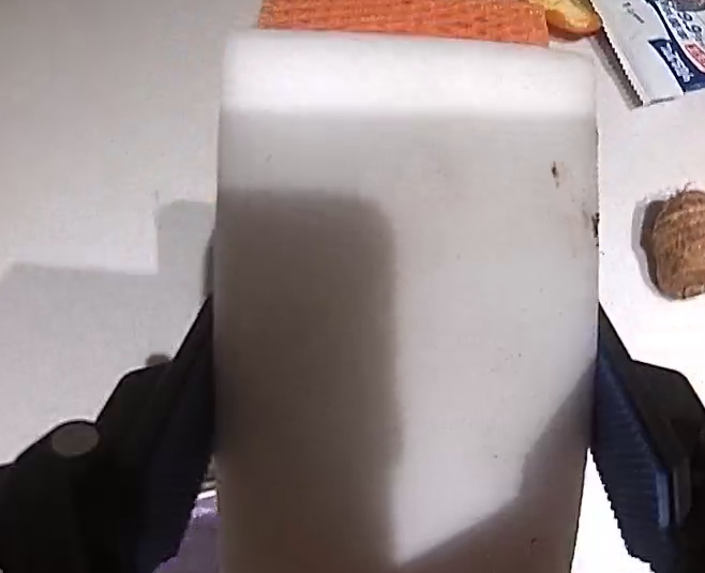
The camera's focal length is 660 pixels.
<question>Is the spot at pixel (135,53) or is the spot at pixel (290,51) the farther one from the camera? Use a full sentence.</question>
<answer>Of the pair the spot at pixel (135,53) and the spot at pixel (290,51), the one farther out is the spot at pixel (135,53).</answer>
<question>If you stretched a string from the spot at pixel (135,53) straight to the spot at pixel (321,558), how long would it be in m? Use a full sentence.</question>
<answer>From the spot at pixel (135,53) to the spot at pixel (321,558) it is 0.258 meters.</answer>
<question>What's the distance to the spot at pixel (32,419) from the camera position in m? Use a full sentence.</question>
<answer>The estimated depth of the spot at pixel (32,419) from the camera is 0.230 meters.</answer>
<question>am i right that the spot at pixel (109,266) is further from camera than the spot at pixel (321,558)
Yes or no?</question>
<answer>yes</answer>
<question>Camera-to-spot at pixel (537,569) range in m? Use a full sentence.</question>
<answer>Along the camera's viewing axis, the spot at pixel (537,569) is 0.102 meters out.</answer>
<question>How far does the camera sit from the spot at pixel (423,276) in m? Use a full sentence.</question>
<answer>The z-distance from the camera to the spot at pixel (423,276) is 0.098 meters.</answer>
